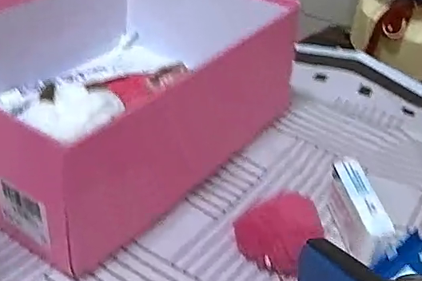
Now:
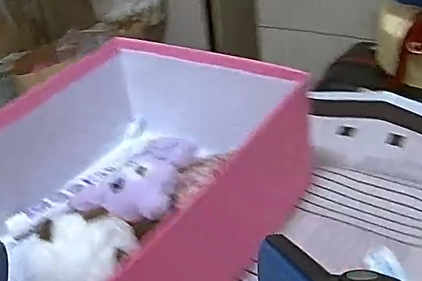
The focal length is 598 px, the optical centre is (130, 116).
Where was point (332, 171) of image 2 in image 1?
[305, 104]
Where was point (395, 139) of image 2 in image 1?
[364, 90]
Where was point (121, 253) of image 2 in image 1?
[113, 118]
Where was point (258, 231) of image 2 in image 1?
[235, 136]
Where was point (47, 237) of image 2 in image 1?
[49, 98]
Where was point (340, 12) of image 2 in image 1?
out of view
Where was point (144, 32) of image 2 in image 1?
out of view
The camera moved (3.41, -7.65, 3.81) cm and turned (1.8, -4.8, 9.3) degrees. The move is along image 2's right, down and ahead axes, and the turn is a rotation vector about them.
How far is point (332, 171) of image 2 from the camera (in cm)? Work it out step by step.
Same point in image 1: (305, 104)
Lens distortion: too large to triangulate
Depth by eye ≈ 52.6 cm
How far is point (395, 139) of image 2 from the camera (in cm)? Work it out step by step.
Same point in image 1: (364, 90)
Lens distortion: too large to triangulate
Depth by eye ≈ 55.4 cm
